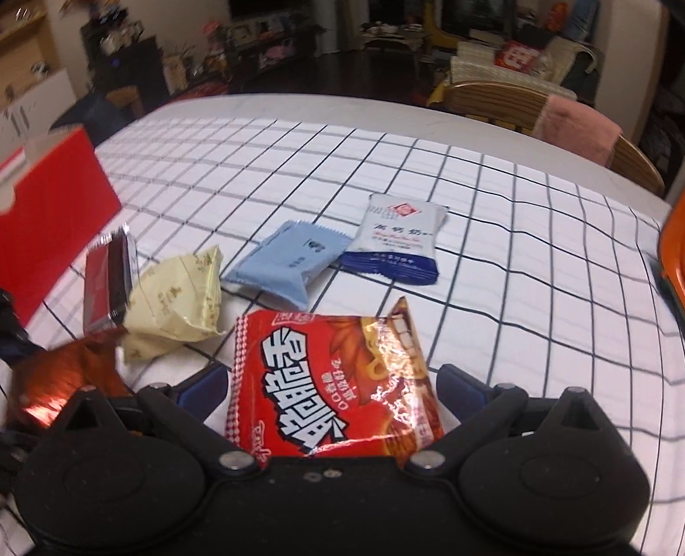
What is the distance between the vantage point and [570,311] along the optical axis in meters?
0.19

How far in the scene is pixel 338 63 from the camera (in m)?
3.27

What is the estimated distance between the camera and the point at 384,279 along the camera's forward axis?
0.21 metres

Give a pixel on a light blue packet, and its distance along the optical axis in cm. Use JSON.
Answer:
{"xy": [284, 265], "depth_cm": 19.5}

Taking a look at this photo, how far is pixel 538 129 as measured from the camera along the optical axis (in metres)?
0.47

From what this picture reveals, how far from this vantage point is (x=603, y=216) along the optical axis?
0.25m

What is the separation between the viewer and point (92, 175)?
241 mm

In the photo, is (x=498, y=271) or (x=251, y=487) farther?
(x=498, y=271)

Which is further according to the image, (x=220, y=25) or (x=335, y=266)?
(x=220, y=25)

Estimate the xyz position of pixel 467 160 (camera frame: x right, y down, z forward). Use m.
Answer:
(0.132, -0.124, 0.309)

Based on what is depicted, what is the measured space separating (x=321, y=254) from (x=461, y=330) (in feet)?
0.33

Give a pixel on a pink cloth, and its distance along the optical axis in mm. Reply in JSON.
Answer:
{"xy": [576, 122], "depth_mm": 408}

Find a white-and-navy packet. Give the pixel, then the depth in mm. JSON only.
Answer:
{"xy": [397, 239], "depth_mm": 214}

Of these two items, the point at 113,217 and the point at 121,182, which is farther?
the point at 121,182

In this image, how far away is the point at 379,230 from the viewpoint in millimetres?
221

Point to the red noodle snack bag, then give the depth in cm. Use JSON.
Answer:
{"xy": [332, 383], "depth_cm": 13.8}

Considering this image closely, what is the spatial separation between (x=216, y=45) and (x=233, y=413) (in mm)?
3422

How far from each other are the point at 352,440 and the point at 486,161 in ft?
1.01

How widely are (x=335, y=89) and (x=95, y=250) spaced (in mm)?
2833

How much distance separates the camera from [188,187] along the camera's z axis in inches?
11.91

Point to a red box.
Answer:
(40, 217)

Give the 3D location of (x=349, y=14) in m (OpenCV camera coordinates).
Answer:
(0.122, -3.663, 3.391)
